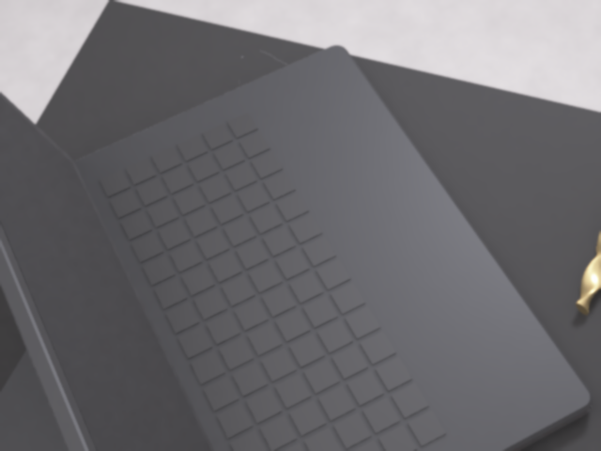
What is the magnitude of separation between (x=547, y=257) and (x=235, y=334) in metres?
0.203

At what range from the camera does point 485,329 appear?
63.5cm

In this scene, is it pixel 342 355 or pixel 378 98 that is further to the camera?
pixel 378 98

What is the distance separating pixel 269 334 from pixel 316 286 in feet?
0.141

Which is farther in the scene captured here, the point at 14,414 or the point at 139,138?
the point at 139,138

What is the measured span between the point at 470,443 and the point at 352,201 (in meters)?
0.176

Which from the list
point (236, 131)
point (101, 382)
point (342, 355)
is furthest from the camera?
point (236, 131)

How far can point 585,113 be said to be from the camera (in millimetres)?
727

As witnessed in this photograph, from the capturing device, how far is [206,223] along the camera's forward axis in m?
0.688

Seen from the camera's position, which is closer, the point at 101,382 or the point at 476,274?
the point at 101,382

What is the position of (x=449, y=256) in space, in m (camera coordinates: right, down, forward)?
(0.093, 0.019, 0.662)

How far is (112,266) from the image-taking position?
0.642m

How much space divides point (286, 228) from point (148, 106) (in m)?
0.154

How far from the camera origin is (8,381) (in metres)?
0.655

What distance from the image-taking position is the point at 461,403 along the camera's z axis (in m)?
0.612

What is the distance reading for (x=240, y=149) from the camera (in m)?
0.717

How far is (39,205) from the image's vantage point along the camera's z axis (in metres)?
0.570

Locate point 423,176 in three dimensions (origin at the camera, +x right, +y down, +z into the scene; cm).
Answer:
(8.1, -3.2, 69.4)

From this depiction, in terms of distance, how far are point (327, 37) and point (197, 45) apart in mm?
982

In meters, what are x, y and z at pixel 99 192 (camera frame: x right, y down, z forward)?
(-0.134, -0.022, 0.708)

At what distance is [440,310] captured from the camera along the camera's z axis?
64.3cm

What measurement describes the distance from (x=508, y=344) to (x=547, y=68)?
1.128 meters

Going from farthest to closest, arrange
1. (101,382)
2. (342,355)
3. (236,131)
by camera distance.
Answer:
(236,131)
(342,355)
(101,382)
